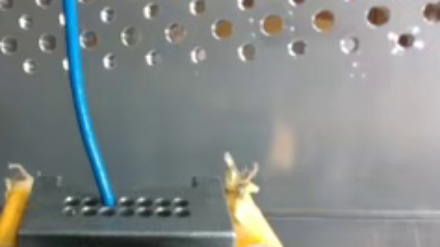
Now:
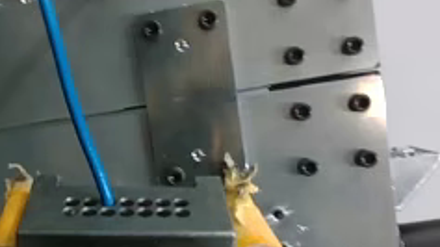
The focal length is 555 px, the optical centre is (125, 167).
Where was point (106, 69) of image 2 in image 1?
out of view
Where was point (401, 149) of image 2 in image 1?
out of view
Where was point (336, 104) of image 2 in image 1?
out of view
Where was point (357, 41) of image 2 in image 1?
out of view
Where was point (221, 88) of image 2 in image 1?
out of view
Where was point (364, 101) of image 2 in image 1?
out of view
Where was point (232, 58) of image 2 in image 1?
out of view
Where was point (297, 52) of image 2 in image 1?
out of view
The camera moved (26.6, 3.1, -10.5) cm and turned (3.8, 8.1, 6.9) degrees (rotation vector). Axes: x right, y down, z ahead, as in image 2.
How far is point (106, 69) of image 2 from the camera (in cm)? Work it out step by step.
Same point in image 1: out of view, so can't triangulate
Depth by eye ≈ 31.8 cm
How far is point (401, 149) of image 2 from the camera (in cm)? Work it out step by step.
Same point in image 1: out of view, so can't triangulate
Depth by eye ≈ 32.5 cm
